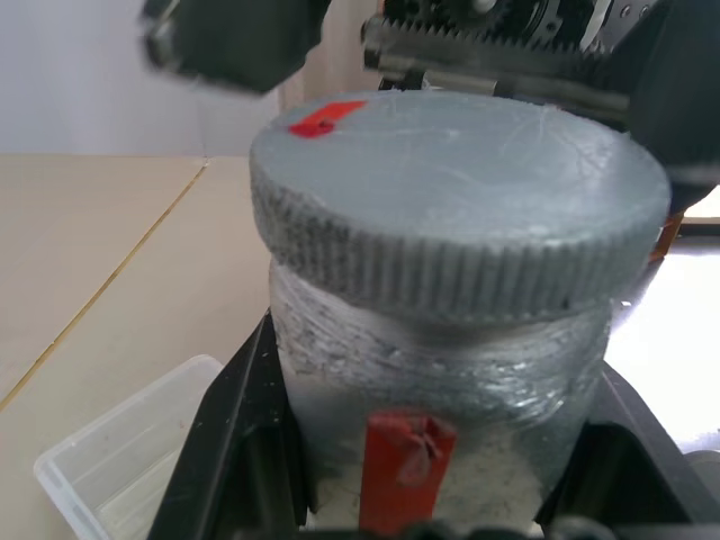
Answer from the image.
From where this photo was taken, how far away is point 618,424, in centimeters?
6.0

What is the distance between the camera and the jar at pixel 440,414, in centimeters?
5.4

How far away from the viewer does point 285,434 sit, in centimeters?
6.2

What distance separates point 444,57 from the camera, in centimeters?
10.8

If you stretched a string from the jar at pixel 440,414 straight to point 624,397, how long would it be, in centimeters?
3.1

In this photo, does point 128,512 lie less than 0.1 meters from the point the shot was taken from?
No.

